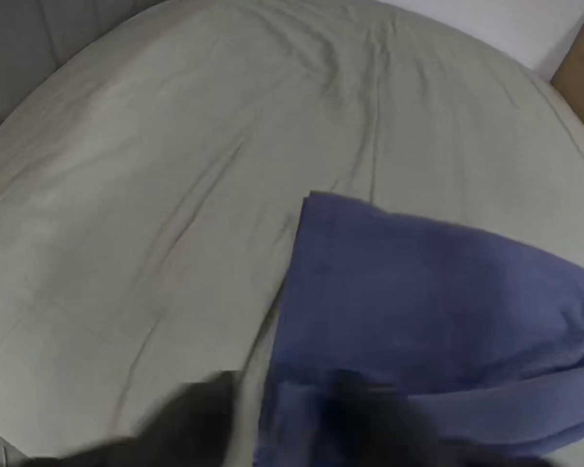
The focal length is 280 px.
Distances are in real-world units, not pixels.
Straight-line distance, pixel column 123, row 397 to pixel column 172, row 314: 2 inches.
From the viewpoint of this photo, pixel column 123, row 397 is 4 inches away.
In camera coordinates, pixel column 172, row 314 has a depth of 5 inches.
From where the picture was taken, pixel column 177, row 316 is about 5 inches away.
